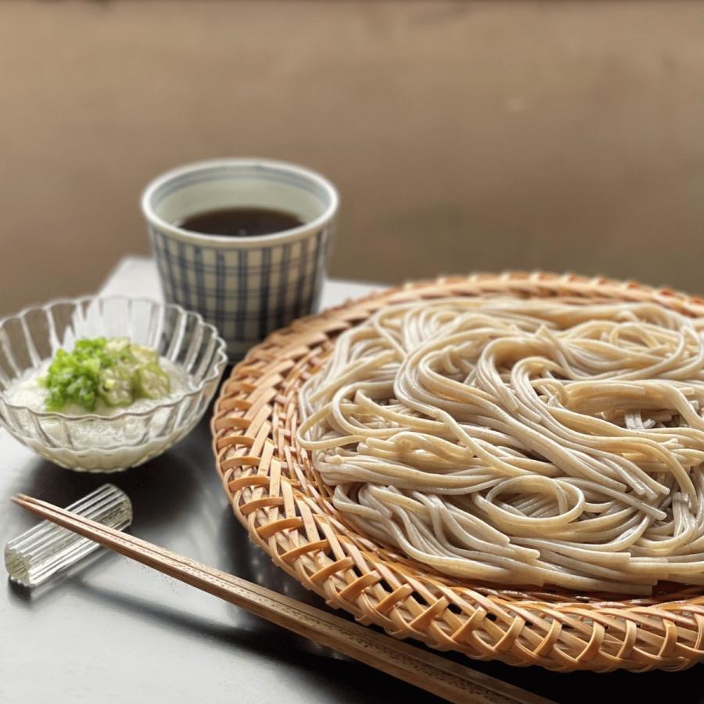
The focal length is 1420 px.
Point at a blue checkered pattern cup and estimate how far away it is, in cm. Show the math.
Pixel: (248, 262)
Edge pixels: (157, 177), (317, 304)
Size in the image = sqrt((317 - 157)**2 + (304 - 177)**2) = 204 px
True size ~ 8.0 cm
Distance from the camera = focal length * true size / size in the image = 1420 * 8.0 / 204 = 55.7 cm
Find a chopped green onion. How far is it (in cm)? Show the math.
Pixel: (104, 375)
Edge pixels: (40, 379), (163, 370)
Size in the image = sqrt((163 - 40)**2 + (379 - 370)**2) = 123 px
True size ~ 4.4 cm
Distance from the camera = focal length * true size / size in the image = 1420 * 4.4 / 123 = 50.8 cm
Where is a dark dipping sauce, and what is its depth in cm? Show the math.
Pixel: (239, 222)
Edge pixels: (174, 224), (302, 220)
Size in the image = sqrt((302 - 174)**2 + (224 - 220)**2) = 128 px
True size ~ 5.2 cm
Distance from the camera = focal length * true size / size in the image = 1420 * 5.2 / 128 = 57.7 cm
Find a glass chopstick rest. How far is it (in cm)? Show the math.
Pixel: (64, 542)
Edge pixels: (9, 575), (127, 497)
Size in the image = sqrt((127 - 9)**2 + (575 - 497)**2) = 141 px
True size ~ 4.6 cm
Distance from the camera = focal length * true size / size in the image = 1420 * 4.6 / 141 = 46.3 cm
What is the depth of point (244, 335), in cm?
56.3
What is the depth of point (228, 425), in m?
0.488
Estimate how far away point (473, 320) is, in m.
0.525
